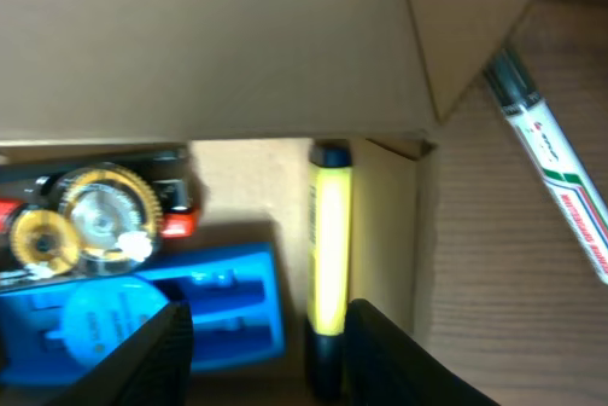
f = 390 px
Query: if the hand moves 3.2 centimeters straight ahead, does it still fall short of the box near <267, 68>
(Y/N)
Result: N
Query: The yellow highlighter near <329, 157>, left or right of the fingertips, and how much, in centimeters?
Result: Best guess: 2.7 centimeters to the right.
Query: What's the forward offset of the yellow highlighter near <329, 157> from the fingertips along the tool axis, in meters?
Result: About 0.083 meters, forward only.
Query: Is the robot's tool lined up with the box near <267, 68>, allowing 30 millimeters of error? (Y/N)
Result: N
